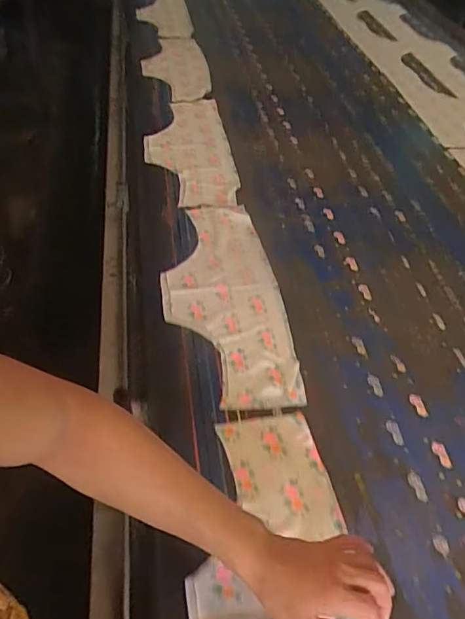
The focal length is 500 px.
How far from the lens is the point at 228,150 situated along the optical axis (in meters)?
1.164

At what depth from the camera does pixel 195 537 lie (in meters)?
0.473

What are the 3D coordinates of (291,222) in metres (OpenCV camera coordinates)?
(0.120, -0.179, 1.021)

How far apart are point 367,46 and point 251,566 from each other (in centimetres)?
197.4

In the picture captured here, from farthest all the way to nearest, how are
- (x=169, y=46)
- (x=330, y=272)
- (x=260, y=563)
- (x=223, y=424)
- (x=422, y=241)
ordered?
(x=169, y=46) > (x=422, y=241) > (x=330, y=272) > (x=223, y=424) > (x=260, y=563)

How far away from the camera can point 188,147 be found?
1.178m

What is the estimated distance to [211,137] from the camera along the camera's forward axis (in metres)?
1.182

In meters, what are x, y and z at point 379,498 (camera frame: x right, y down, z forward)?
(0.180, 0.232, 0.611)

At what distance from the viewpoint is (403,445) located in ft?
2.198

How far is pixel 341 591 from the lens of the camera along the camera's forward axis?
0.454 m

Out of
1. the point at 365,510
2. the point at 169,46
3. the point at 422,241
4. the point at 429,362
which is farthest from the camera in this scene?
the point at 169,46

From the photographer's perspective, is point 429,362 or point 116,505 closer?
point 116,505

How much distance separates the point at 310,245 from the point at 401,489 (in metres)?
0.498

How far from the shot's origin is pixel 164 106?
1.269 metres

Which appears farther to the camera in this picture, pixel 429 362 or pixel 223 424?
pixel 429 362

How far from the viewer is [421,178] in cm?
124.2

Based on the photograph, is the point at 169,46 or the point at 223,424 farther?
the point at 169,46

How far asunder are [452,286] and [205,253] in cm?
45.5

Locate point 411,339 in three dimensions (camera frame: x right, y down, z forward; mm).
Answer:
(289, 49, 803)

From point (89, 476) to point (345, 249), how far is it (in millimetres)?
677

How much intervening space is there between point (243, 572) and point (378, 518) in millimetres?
210

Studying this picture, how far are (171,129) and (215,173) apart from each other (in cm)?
23.8

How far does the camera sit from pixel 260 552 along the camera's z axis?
465 millimetres
